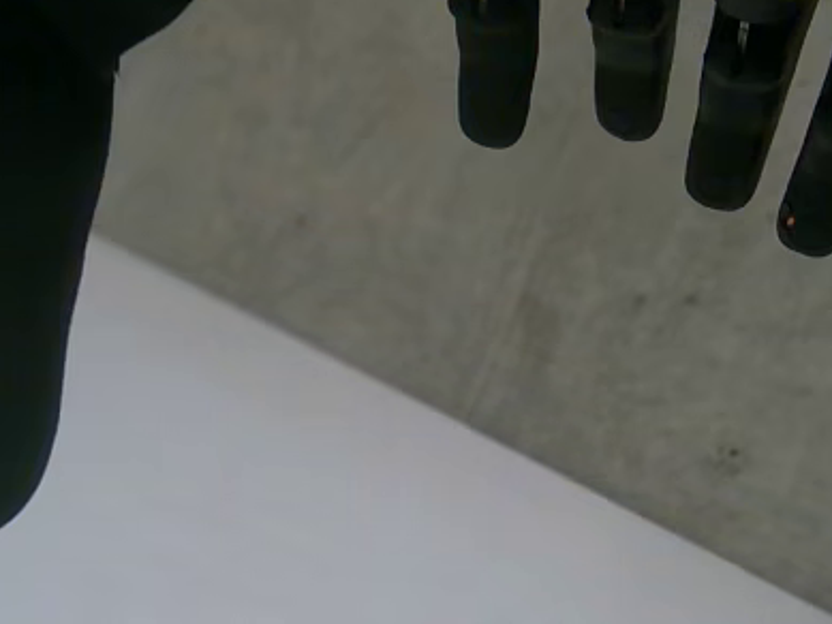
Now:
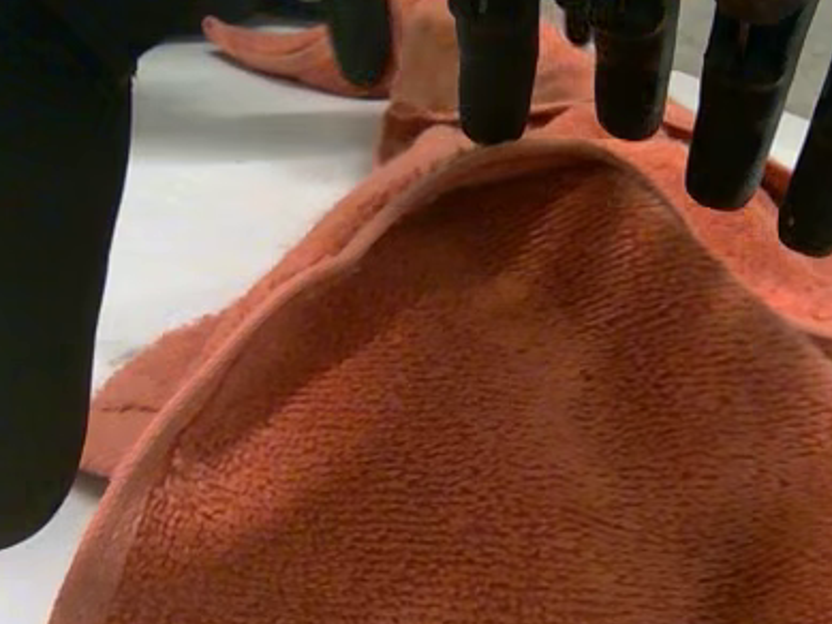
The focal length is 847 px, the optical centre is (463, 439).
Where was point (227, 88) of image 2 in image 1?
out of view
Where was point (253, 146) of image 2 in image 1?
out of view
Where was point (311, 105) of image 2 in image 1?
out of view
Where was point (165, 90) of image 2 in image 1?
out of view
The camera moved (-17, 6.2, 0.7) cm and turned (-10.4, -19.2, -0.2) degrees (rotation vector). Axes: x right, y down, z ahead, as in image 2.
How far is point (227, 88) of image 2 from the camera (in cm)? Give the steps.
Same point in image 1: out of view, so can't triangulate
Estimated depth: about 46.0 cm
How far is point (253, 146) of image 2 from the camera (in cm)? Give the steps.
Same point in image 1: out of view, so can't triangulate
Estimated depth: about 40.8 cm
